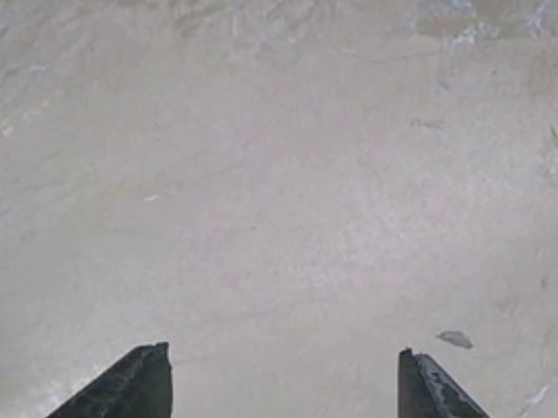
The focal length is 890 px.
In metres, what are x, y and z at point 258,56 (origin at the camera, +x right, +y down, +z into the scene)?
(-0.008, -0.065, 0.381)

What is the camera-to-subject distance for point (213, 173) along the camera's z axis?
0.374 m

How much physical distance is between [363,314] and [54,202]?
0.447 feet

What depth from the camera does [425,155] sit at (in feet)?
1.225

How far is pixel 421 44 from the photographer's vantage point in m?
0.380

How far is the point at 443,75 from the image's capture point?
0.378 metres

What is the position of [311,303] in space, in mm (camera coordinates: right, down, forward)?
(14, 39, 365)

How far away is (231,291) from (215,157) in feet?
0.186

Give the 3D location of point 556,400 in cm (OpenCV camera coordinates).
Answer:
(11.5, 7.9, 35.8)

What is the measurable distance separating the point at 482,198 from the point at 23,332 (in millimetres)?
198

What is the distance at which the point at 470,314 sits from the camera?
1.192 ft

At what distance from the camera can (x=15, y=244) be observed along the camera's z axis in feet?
1.217

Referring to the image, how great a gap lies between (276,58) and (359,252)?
0.090 meters

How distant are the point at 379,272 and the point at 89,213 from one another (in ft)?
0.404

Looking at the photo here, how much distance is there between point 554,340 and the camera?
36.1cm

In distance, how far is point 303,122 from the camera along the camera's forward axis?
0.376 meters

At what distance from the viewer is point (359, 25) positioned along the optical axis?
0.382 m
